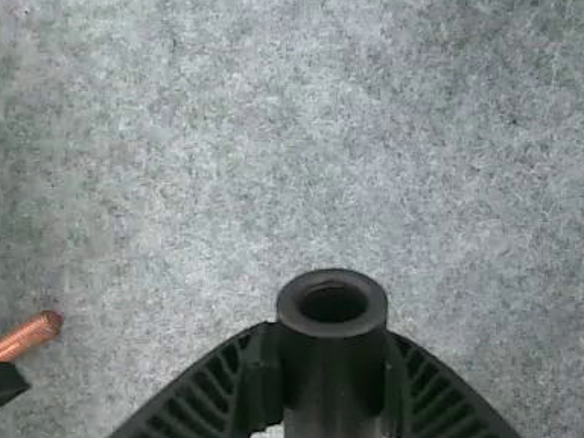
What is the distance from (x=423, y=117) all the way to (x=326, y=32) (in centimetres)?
4.4

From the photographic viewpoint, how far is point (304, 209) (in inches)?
9.54

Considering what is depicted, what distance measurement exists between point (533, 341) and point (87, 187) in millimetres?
169

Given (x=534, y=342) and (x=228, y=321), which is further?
(x=228, y=321)

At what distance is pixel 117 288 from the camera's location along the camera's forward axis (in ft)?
0.863

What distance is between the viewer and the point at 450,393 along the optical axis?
0.108 meters

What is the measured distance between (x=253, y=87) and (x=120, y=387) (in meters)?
0.123

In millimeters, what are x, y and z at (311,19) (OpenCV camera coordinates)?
(7, -68, 236)

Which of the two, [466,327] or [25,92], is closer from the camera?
[466,327]

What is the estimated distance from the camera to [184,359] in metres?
0.259

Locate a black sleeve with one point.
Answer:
(333,314)

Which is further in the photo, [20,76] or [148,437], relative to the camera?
[20,76]

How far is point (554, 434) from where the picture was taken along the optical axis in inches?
8.84

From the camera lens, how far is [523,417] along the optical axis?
0.227 metres

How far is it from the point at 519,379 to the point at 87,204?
16.8 centimetres

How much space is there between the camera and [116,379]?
0.266m

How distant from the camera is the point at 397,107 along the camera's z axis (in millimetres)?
230

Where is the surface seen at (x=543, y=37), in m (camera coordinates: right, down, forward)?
(0.081, -0.059, 0.216)
